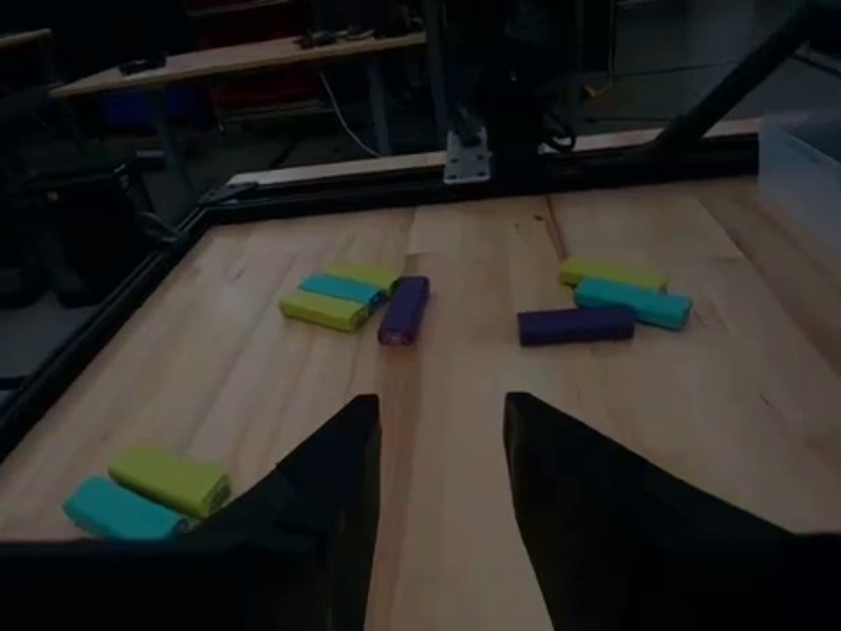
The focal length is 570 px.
To pass between the purple block at (398, 330) and the green block at (181, 482) without going around either, which side of the purple block at (398, 330) should the fingers skim past, right or left? Answer: left
Which side of the green block at (181, 482) is its far side from the gripper, left or right, as the camera sees it? Answer: left
